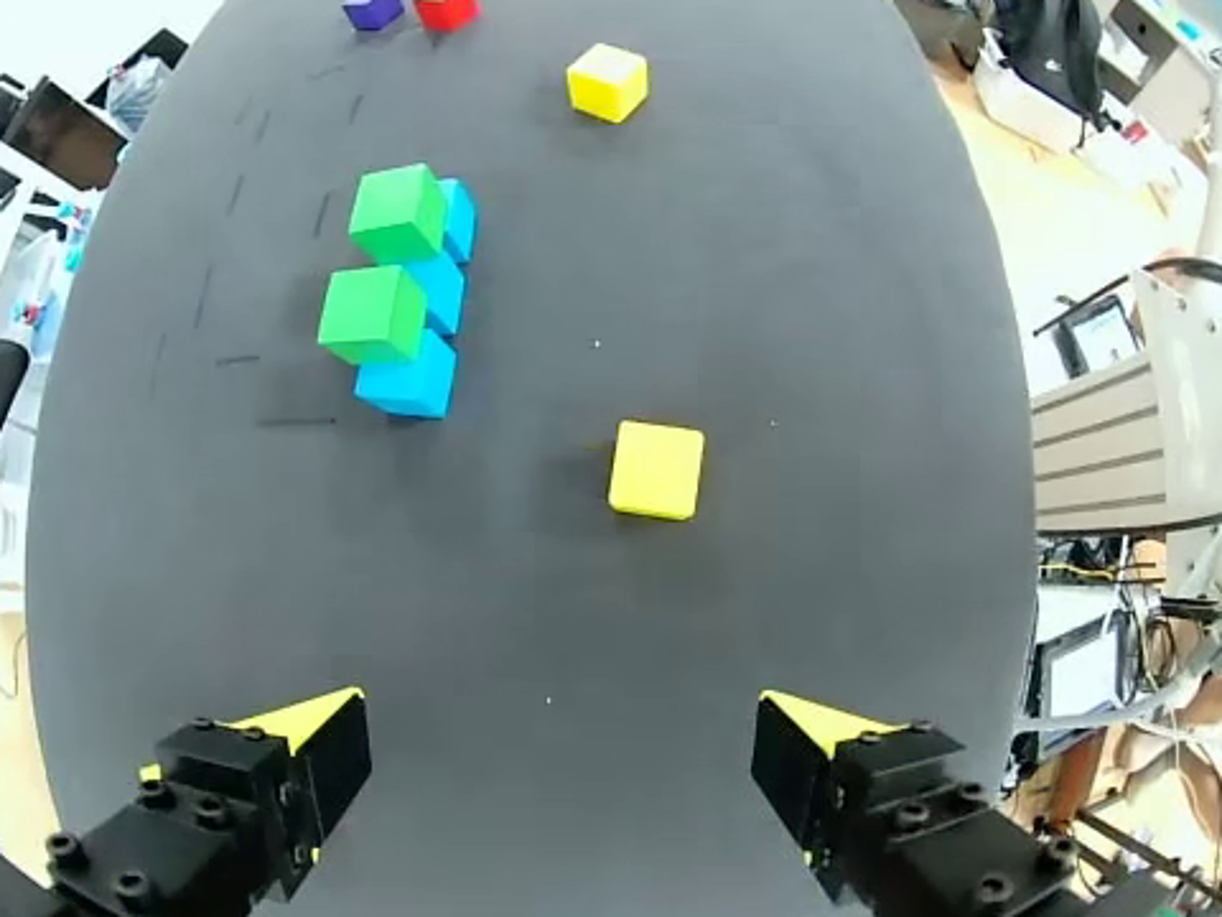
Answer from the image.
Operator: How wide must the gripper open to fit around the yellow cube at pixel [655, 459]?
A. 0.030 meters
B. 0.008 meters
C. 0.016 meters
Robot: A
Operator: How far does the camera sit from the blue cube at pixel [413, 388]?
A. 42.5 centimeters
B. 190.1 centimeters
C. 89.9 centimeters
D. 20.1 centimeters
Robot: D
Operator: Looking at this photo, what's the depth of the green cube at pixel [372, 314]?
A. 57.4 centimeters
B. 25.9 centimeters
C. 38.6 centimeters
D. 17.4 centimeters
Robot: D
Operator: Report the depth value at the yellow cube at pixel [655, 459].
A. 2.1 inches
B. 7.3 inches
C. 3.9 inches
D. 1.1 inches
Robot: B
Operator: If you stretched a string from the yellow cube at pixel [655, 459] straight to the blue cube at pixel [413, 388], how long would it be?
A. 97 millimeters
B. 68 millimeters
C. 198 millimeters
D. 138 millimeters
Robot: A
